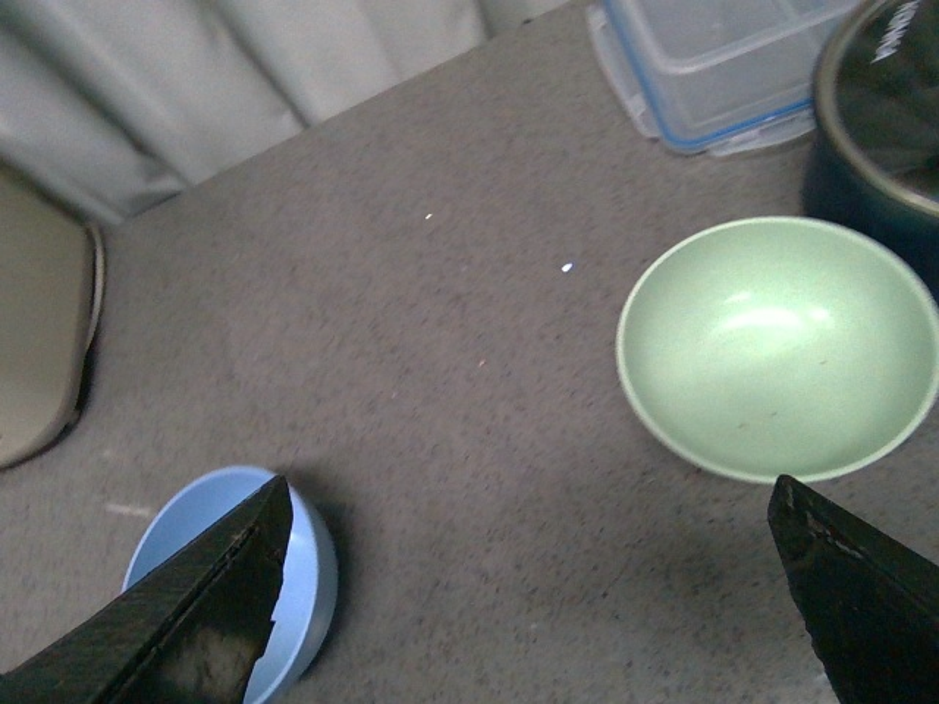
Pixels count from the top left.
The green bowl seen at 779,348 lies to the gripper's right.
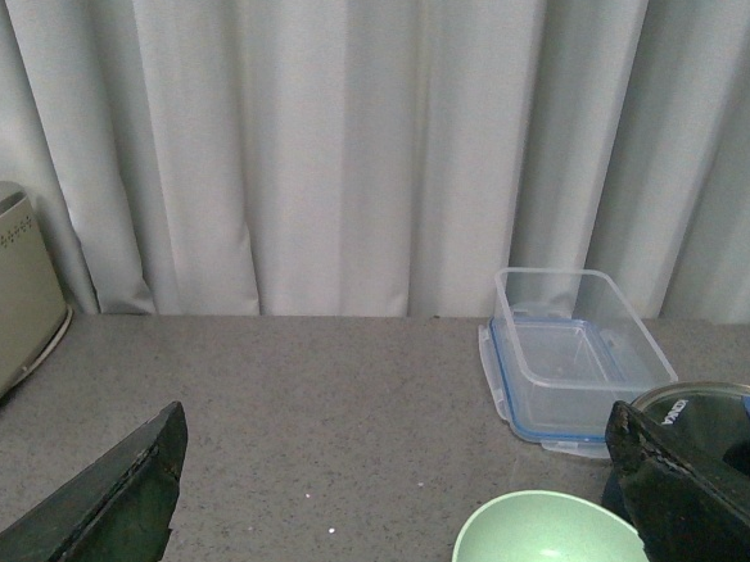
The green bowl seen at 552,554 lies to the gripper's right.
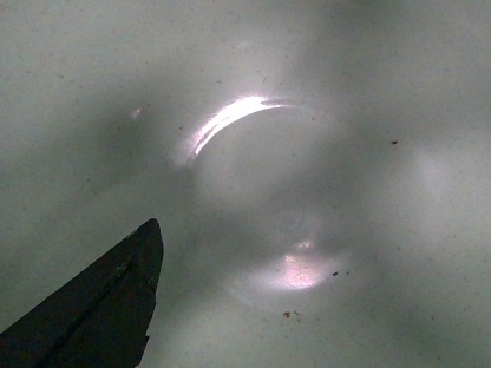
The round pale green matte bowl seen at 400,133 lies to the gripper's right.
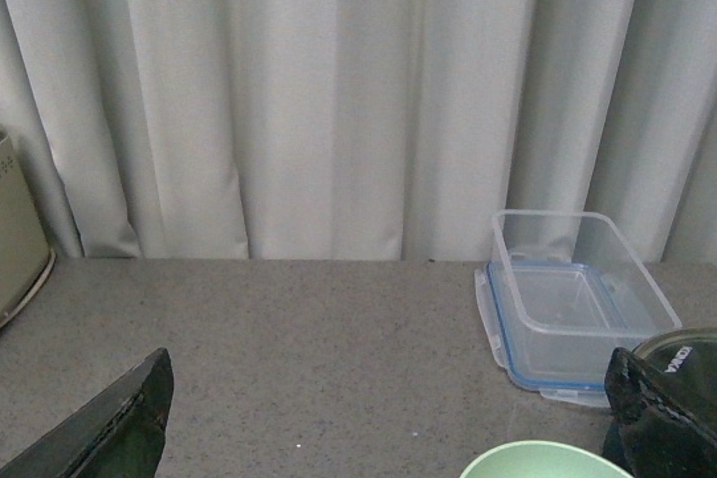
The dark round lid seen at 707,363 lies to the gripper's right.
